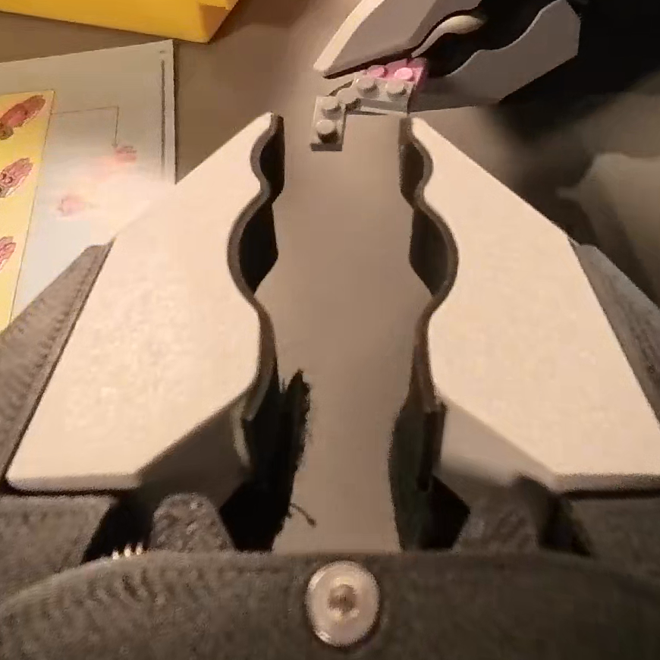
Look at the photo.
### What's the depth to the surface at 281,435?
Close to 0.189 metres.

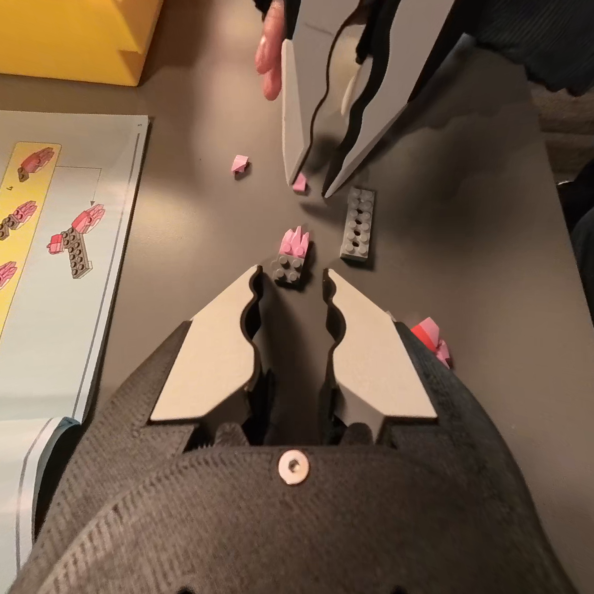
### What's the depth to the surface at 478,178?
Close to 0.180 metres.

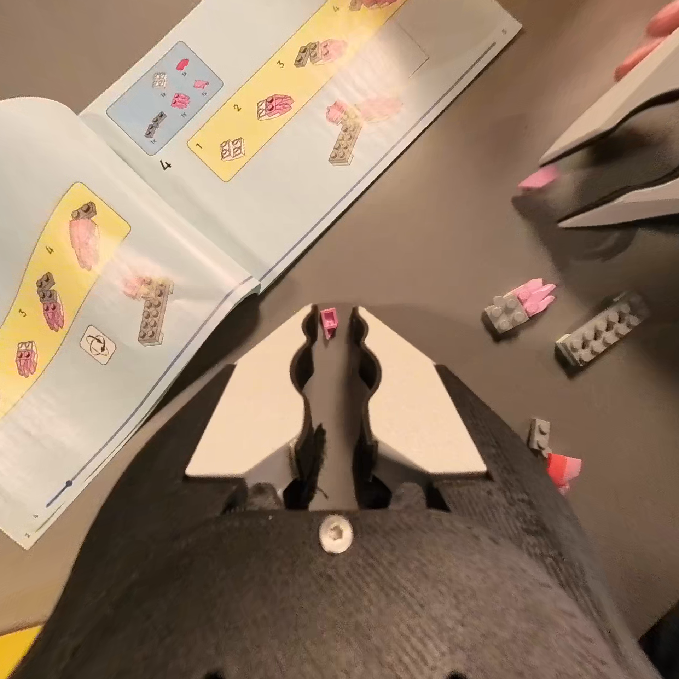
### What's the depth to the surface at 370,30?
Close to 0.150 metres.

